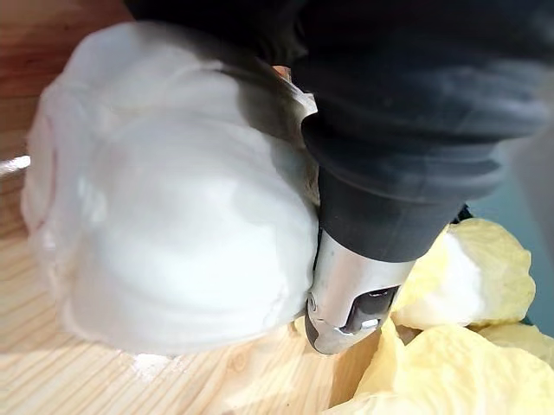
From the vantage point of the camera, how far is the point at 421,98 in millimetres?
47

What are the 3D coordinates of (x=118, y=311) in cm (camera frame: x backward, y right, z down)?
(-6.4, -4.1, 2.4)

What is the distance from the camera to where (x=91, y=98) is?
0.066m

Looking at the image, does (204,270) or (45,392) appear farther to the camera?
(45,392)

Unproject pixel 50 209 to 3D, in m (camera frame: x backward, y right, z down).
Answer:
(-0.067, -0.060, -0.001)

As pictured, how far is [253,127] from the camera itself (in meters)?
0.071

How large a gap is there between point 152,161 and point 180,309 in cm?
3.6

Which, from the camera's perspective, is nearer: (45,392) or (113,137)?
(113,137)

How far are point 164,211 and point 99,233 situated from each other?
0.055ft

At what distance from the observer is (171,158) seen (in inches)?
2.42

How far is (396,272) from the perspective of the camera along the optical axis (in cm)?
6.5

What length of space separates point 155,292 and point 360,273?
0.050m

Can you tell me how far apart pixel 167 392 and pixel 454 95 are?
151 mm

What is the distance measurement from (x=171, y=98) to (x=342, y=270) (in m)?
0.062

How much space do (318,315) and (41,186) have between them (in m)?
0.084

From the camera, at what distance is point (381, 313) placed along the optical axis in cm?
7.4

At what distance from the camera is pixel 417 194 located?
5.7cm

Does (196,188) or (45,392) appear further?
(45,392)

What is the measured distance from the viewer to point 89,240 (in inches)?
2.47

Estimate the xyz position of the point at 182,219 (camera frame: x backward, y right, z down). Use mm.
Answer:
(-62, -24, 1)

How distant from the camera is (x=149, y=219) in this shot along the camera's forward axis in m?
0.061
